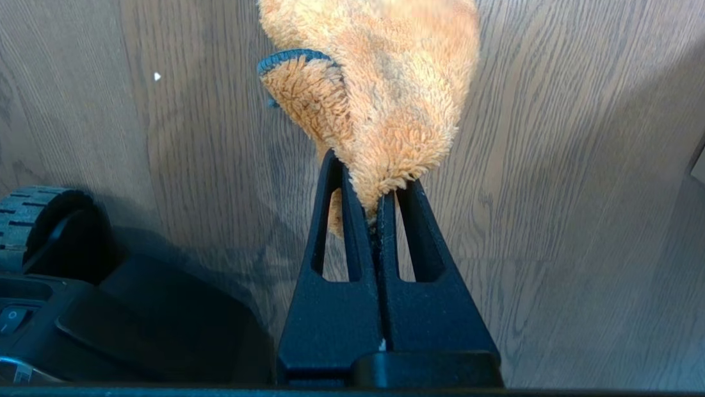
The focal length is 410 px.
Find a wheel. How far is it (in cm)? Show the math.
Position in the image: (26, 216)
Edges: (4, 198), (43, 246)
Size in pixels = sqrt((43 - 4)^2 + (246 - 198)^2) = 62 px
True size: about 6.5 cm
Depth = focal length * true size / size in pixels = 410 * 6.5 / 62 = 43.0 cm
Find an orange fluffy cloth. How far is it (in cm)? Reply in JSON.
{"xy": [368, 13], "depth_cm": 17.1}
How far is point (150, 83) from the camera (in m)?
0.439
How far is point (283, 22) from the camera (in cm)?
17.6
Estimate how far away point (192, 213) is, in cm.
51.2
